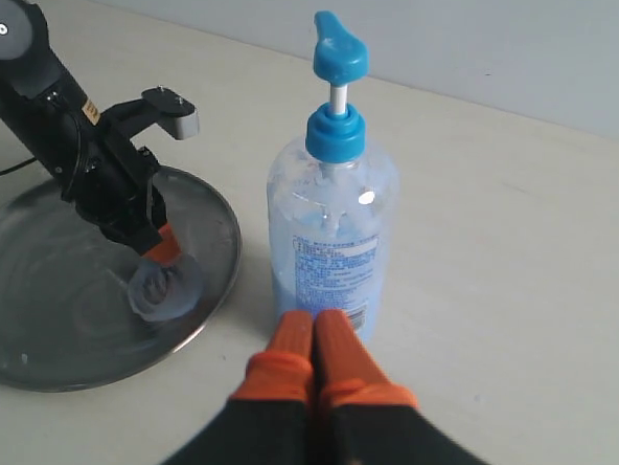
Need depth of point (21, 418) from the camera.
~40.2 cm.

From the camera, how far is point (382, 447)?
~6.8 cm.

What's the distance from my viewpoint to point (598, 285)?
~48.8 cm.

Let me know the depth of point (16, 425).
~39.8 cm.

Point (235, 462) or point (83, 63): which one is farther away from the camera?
Point (83, 63).

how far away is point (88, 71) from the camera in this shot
~70.6 cm.

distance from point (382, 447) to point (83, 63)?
~77.6 cm.

